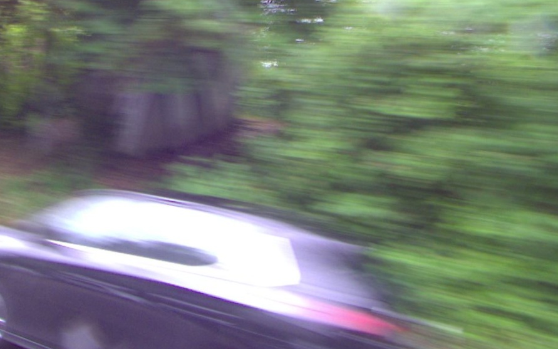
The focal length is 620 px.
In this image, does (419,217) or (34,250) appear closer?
(34,250)

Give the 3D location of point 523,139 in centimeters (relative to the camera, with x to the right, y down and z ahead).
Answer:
(229, -32, 643)

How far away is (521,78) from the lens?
642 cm

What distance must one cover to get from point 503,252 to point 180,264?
3865 mm

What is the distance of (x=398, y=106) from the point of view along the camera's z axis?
7.10 metres

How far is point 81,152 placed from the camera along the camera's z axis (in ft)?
37.9

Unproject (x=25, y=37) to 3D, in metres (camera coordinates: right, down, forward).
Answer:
(-7.10, -3.70, 16.42)

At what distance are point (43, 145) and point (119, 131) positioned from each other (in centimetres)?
172

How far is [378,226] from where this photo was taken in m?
7.45

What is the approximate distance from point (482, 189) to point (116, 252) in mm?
4289

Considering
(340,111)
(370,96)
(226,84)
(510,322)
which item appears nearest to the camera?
(510,322)

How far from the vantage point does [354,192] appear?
25.1 ft

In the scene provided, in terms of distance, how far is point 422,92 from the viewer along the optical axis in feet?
26.0

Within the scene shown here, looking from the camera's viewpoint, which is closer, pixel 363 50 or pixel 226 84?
pixel 363 50

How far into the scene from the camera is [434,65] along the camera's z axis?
22.4 ft

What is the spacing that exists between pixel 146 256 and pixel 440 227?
15.3ft

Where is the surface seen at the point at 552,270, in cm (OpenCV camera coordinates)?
(260, 90, 655)

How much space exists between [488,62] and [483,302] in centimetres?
241

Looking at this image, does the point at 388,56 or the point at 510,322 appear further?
the point at 388,56

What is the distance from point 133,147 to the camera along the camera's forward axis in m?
13.1

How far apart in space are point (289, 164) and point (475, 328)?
9.54 ft

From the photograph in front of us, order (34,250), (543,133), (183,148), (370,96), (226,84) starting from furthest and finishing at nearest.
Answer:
(226,84)
(183,148)
(370,96)
(543,133)
(34,250)

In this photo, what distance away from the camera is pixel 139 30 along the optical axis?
8844 mm
